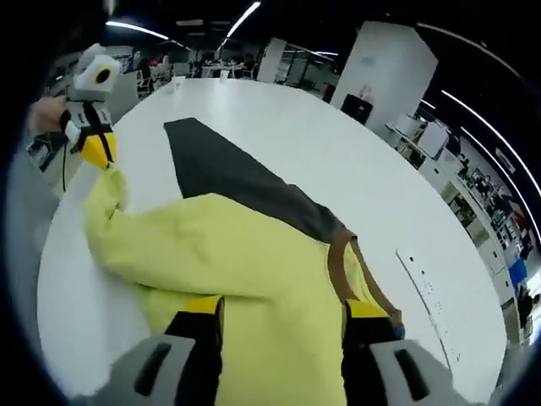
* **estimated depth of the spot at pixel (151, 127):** 32.2 centimeters
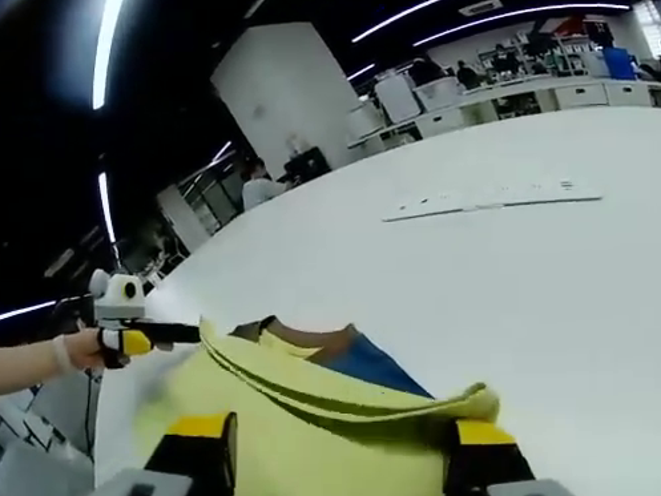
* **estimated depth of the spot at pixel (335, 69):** 293.9 centimeters
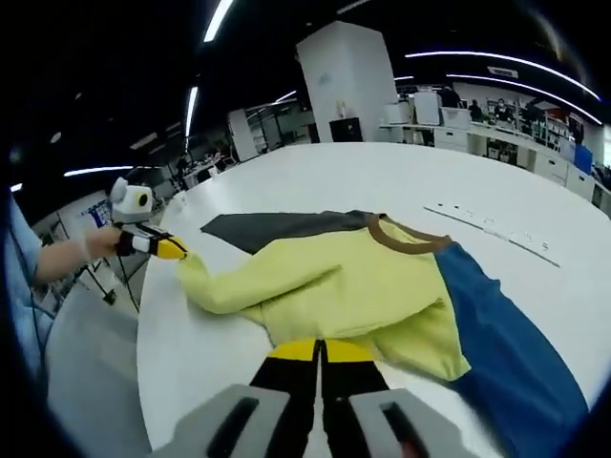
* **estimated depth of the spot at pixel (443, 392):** 10.8 centimeters
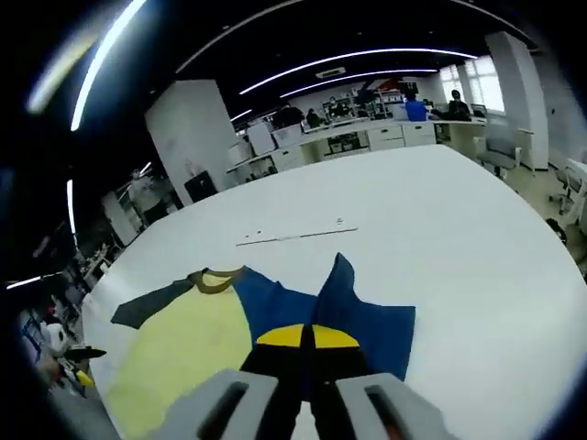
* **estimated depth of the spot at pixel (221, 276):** 36.1 centimeters
